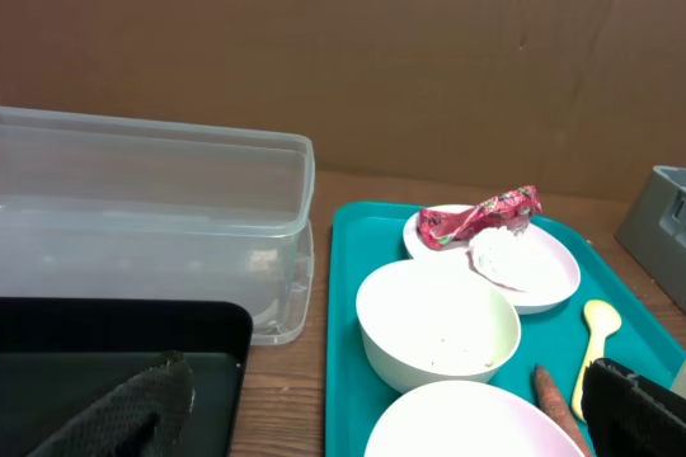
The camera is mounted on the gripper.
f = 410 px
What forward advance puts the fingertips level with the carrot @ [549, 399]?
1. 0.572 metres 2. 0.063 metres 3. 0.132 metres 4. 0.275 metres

3

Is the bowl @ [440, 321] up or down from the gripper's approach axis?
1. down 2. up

1

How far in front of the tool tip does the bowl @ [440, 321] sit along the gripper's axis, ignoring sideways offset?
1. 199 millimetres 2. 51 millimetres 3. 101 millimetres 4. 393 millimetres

1

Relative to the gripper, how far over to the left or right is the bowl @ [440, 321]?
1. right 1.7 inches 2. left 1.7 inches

1

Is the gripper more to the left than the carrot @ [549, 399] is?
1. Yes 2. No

1

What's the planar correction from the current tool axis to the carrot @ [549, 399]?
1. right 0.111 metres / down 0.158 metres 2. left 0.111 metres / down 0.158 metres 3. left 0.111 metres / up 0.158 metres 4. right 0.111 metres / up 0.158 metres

1

